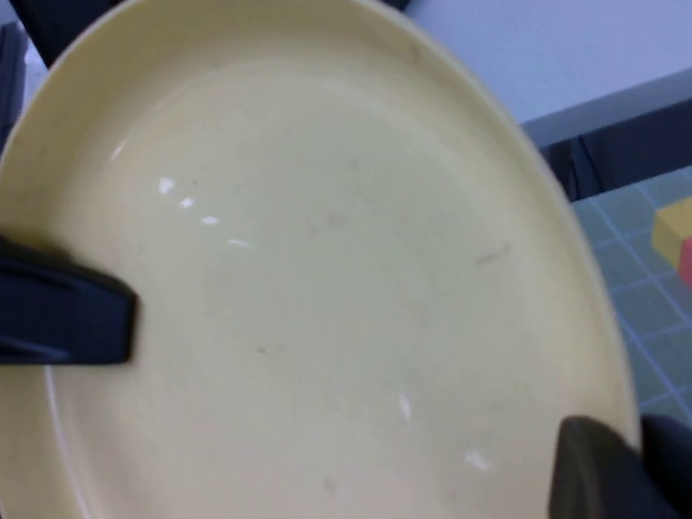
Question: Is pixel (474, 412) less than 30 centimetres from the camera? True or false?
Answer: True.

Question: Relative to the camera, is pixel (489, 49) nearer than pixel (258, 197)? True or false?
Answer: False.

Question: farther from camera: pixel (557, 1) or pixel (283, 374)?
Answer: Pixel (557, 1).

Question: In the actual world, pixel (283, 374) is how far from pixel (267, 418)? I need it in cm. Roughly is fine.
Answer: 1 centimetre.

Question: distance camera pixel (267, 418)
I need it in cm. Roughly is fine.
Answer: 16 centimetres.

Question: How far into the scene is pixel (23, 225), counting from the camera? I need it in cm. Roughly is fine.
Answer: 18 centimetres.

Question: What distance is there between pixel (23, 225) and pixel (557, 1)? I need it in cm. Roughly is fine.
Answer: 59 centimetres.

